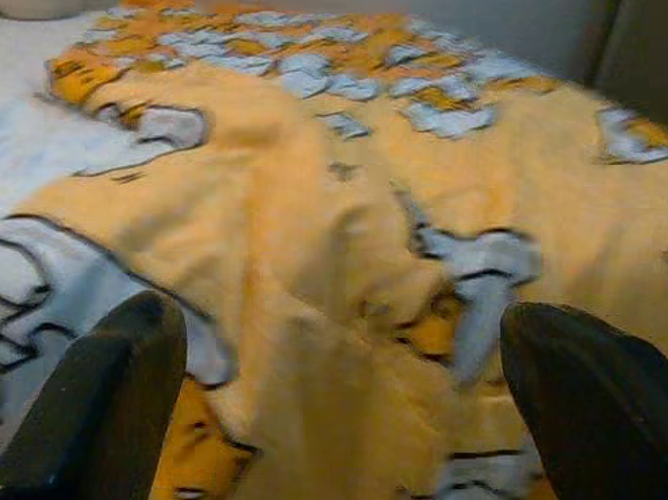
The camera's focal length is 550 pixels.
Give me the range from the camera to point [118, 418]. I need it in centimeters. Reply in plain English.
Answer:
Point [118, 418] lies at roughly 6.7cm from the camera.
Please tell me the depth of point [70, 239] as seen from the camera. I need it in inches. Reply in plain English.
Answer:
The z-distance from the camera to point [70, 239] is 16.5in.
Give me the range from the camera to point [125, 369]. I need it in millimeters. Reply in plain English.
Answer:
Point [125, 369] is at a depth of 71mm.
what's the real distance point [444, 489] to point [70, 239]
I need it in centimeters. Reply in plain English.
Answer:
From point [444, 489] to point [70, 239] it is 38.2cm.
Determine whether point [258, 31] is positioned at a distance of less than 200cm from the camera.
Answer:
yes
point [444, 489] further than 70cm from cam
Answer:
no
